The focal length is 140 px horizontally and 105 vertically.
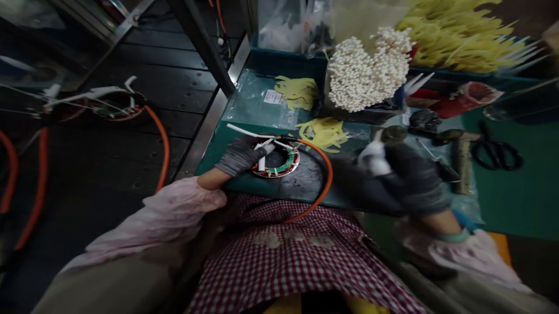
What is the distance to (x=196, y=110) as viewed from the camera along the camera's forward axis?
386 mm

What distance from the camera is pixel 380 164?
19.5 centimetres

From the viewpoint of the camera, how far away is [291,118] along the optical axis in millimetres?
373

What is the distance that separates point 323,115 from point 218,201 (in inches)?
14.46

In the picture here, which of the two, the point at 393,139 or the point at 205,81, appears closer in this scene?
the point at 393,139

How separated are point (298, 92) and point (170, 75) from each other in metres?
0.408

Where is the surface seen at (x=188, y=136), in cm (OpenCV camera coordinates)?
(-23.7, -7.5, 36.6)

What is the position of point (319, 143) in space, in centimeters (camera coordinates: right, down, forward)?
(11.0, -4.9, 35.4)

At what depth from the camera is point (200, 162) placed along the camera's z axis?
342 millimetres

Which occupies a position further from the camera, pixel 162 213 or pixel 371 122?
pixel 371 122

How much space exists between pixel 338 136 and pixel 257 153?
23.3cm

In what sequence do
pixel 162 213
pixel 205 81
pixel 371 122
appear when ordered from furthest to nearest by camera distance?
pixel 205 81
pixel 371 122
pixel 162 213

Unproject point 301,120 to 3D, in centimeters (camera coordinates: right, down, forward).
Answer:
(6.7, -13.4, 37.4)

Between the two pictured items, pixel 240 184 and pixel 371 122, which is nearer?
pixel 240 184

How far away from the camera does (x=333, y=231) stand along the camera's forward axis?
300 mm

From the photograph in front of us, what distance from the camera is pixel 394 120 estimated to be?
37.9cm

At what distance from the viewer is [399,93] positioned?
1.099 feet

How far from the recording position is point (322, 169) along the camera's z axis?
342 millimetres

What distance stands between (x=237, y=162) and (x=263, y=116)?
0.687 feet

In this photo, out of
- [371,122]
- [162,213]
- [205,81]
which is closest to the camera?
[162,213]

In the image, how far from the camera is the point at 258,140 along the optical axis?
0.279 meters

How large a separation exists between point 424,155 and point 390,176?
277 mm

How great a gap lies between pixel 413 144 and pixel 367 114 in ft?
0.552
